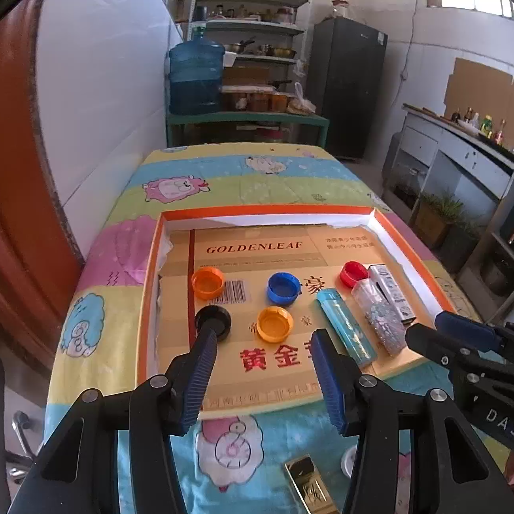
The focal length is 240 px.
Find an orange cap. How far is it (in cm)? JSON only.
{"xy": [208, 282], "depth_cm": 22.7}
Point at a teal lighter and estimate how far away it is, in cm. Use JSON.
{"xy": [343, 324], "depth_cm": 20.4}
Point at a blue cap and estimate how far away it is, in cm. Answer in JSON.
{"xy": [284, 289], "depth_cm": 23.3}
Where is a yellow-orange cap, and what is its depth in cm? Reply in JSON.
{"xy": [275, 323], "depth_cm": 20.8}
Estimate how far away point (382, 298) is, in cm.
22.1
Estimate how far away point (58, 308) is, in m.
0.192
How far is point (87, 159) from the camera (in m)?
0.247
